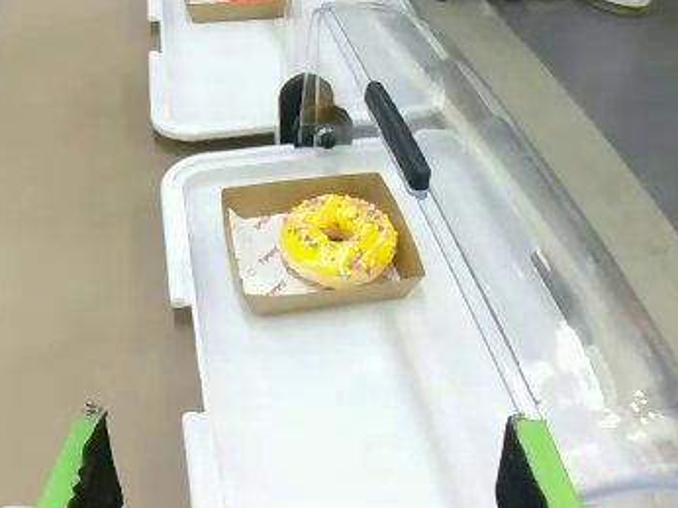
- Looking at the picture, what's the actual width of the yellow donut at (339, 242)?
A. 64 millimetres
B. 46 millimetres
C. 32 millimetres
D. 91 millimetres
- D
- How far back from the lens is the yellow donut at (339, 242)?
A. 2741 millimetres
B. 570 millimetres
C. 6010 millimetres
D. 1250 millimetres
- B
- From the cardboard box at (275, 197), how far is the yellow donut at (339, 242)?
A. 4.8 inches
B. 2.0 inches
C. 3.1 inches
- C
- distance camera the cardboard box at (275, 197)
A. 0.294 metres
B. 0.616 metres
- B
